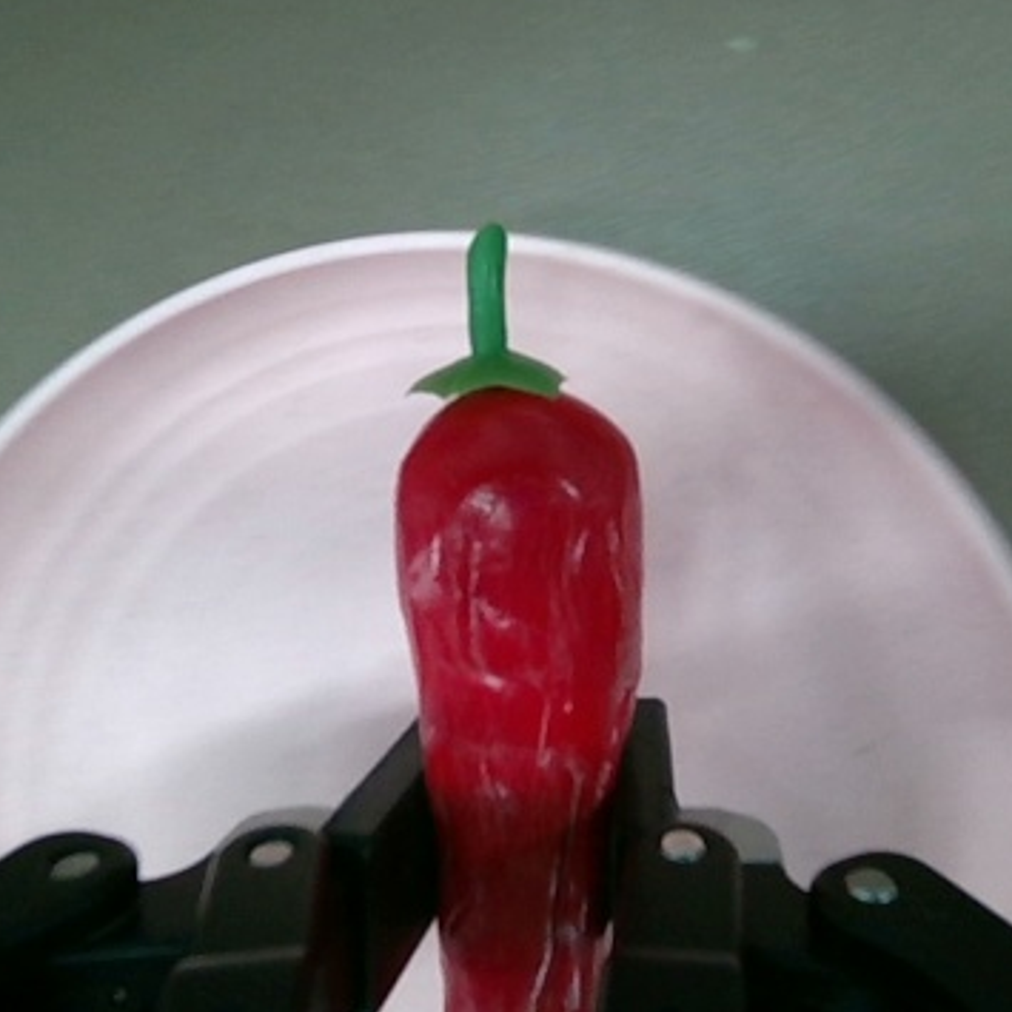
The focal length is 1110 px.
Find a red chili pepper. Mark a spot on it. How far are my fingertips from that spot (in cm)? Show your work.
Where the fingertips would meet: pixel (532, 763), depth: about 16.4 cm
Red chili pepper: pixel (514, 634), depth: about 12.6 cm
Forward = object depth - fingertip depth = 12.6 - 16.4 = -3.8 cm
Right of the fingertips: about 0.0 cm
Down from the fingertips: about -2.9 cm
Straight-line distance = sqrt(forward^2 + right^2 + down^2) = sqrt((-3.8)^2 + 0.0^2 + (-2.9)^2) = 4.8 cm
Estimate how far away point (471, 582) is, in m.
0.127
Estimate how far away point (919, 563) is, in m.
0.177
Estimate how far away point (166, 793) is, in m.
0.188
